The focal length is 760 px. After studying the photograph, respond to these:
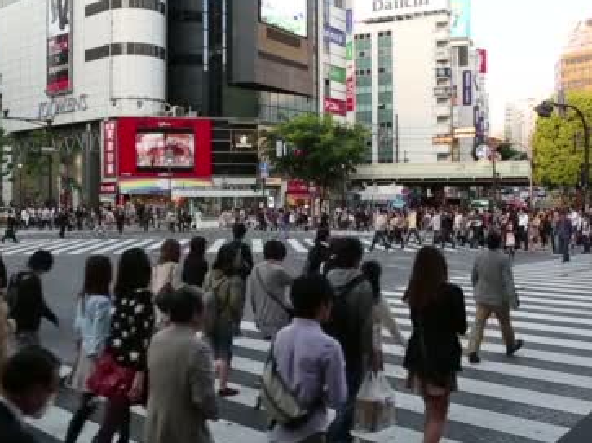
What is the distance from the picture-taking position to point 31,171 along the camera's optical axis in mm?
58706

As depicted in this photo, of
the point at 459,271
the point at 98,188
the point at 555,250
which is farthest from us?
the point at 98,188

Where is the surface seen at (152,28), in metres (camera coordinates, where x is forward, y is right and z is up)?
(60.82, -11.55, 15.56)

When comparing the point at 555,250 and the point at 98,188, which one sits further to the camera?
the point at 98,188

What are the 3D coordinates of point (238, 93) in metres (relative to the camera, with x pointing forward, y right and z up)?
(67.09, -5.04, 11.30)

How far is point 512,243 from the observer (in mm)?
25950

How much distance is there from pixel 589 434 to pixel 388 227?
77.6 ft

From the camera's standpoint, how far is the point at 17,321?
677 centimetres

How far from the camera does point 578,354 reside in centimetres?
997

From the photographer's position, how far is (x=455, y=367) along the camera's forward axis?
17.1 feet

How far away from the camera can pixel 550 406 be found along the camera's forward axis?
291 inches

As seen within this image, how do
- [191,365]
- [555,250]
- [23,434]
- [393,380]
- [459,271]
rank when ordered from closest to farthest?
[23,434], [191,365], [393,380], [459,271], [555,250]

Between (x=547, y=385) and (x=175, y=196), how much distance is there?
53819mm

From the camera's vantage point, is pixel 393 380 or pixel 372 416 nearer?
pixel 372 416

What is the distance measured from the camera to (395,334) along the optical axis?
602 centimetres

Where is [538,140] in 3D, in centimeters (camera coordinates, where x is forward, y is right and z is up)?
(6112, 1921, 640)

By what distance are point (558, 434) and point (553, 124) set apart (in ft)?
189

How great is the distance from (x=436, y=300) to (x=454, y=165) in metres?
74.9

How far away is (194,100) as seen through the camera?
64.5m

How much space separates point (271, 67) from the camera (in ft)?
220

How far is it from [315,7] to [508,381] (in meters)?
71.7

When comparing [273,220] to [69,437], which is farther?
[273,220]

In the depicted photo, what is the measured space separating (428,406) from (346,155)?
5234 centimetres
